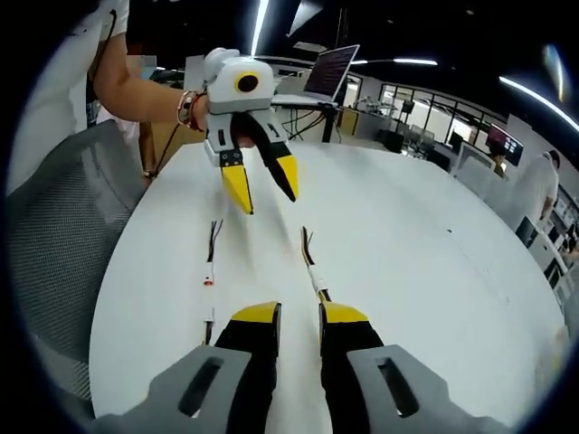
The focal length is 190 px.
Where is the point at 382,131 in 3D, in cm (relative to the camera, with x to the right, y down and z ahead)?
(207.2, -209.2, 391.1)

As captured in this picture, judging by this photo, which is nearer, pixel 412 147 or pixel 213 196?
pixel 213 196

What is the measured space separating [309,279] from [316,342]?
69 millimetres

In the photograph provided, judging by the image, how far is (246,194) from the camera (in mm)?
165

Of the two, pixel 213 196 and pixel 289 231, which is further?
pixel 213 196

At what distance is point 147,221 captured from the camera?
0.223 meters

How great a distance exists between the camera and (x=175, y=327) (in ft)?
0.413

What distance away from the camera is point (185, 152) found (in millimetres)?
452

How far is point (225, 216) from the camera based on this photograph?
25.8 centimetres

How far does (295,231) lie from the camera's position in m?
0.252

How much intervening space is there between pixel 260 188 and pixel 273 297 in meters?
0.207

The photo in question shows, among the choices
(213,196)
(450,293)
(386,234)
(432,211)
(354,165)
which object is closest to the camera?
(450,293)

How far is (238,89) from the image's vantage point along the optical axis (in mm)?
165

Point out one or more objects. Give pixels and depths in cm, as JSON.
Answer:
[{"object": "open laptop", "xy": [328, 71], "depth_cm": 54.8}, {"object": "small red connector", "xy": [207, 282], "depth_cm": 17.1}]

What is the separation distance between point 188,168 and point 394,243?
0.431 metres

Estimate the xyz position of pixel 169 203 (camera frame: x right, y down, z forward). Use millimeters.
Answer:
(-206, -24, 264)

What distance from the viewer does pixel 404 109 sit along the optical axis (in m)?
3.304

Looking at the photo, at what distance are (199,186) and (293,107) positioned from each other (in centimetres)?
40.4
